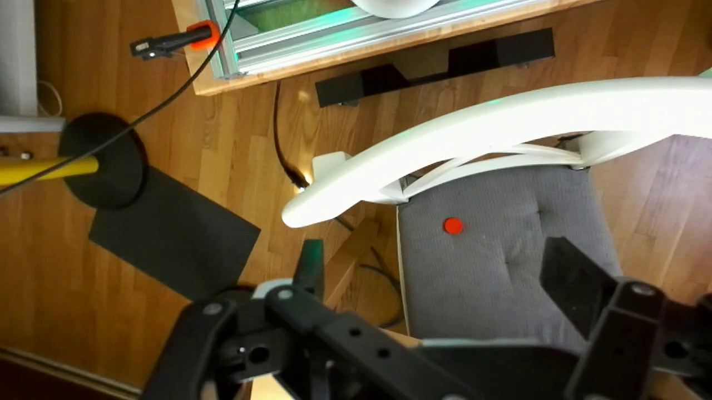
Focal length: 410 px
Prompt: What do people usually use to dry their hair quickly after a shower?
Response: A hair dryer.

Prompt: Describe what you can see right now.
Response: Beyond my black gripper, I see a white chair with a grey cushion and a small red object on it, standing on a wooden floor near a table edge and some cables.

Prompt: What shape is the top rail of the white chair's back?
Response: It is a long, curved arc.

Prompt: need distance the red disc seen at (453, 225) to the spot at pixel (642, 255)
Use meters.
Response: 0.8 m.

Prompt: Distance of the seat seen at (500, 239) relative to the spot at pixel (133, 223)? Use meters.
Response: 1.4 m.

